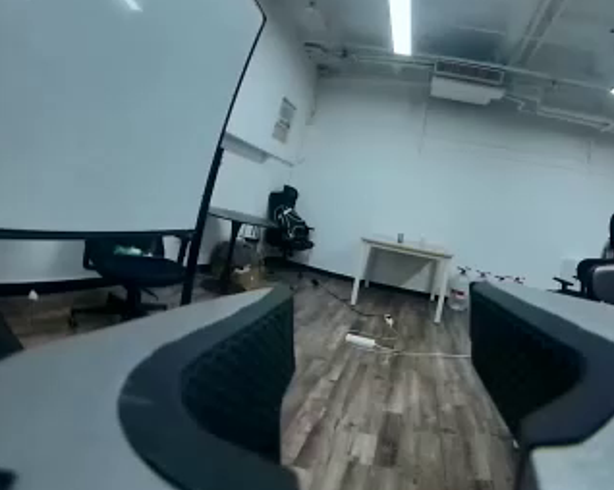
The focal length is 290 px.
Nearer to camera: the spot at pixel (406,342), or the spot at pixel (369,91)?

the spot at pixel (406,342)

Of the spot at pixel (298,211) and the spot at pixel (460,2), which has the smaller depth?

the spot at pixel (460,2)

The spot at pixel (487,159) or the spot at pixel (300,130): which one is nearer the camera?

the spot at pixel (487,159)

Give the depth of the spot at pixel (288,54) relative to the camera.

about 3.33 metres

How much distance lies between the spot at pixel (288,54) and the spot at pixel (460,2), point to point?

about 2.31 metres

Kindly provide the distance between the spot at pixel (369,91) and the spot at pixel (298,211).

about 2.28 metres

